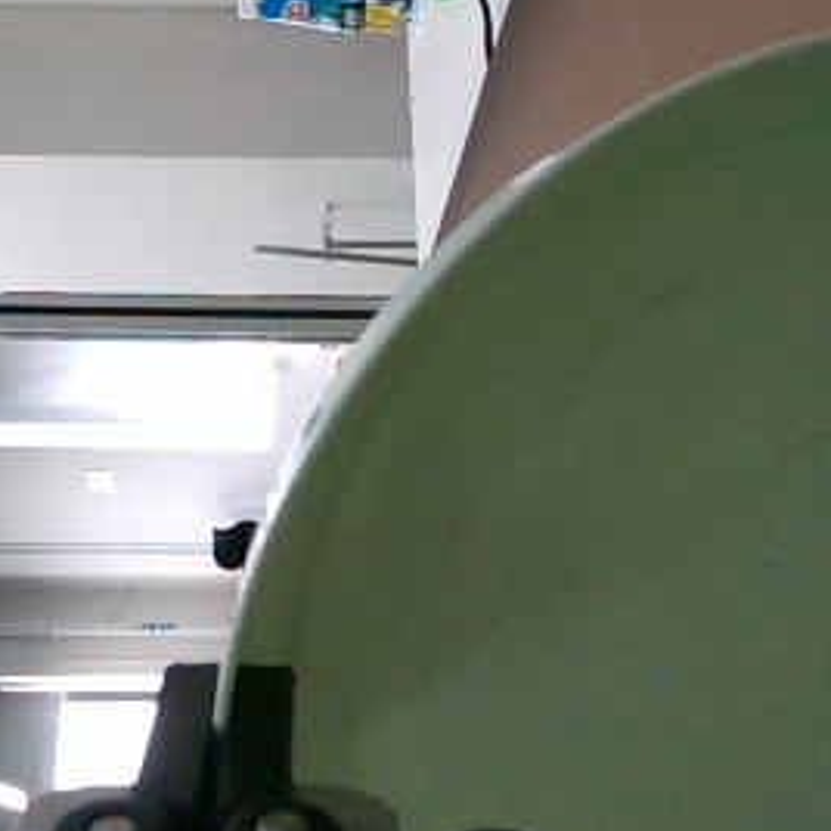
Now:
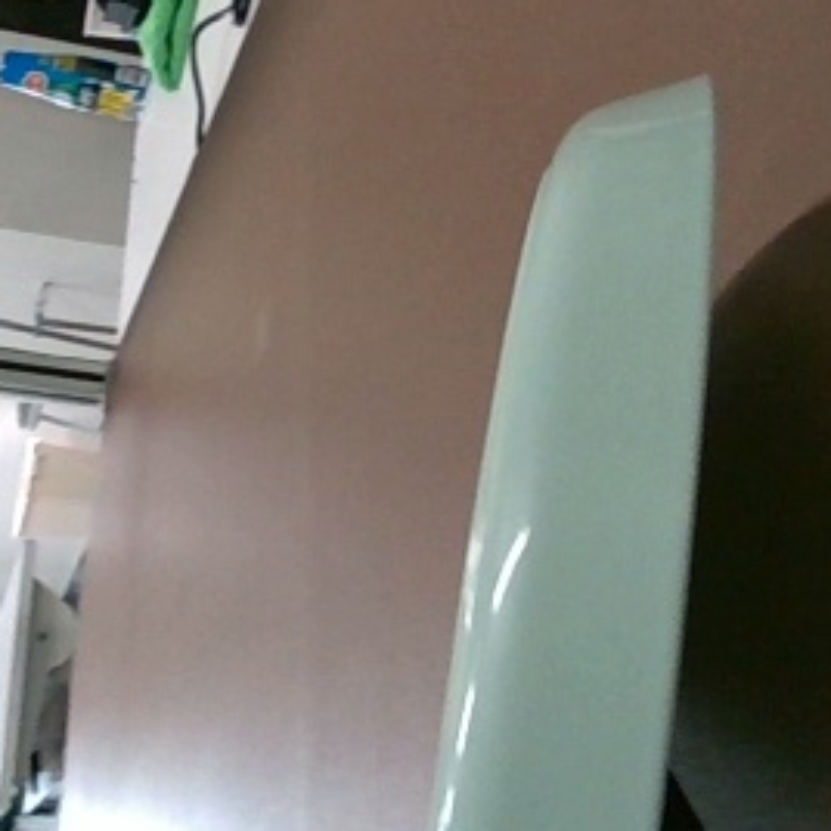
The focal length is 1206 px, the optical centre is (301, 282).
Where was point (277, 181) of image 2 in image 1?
[607, 106]
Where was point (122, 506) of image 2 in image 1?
hidden
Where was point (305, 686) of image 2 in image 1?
hidden
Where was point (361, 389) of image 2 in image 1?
hidden
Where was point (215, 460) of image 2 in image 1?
hidden
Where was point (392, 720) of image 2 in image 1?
out of view
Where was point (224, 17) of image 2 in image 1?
out of view
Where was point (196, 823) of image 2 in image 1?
out of view
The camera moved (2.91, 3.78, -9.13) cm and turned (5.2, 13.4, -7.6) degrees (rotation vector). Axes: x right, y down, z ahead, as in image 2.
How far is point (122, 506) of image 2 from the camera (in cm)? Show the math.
Same point in image 1: hidden, so can't triangulate
Estimated depth: about 108.1 cm
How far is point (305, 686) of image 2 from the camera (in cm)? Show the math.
Same point in image 1: hidden, so can't triangulate
Estimated depth: about 49.9 cm
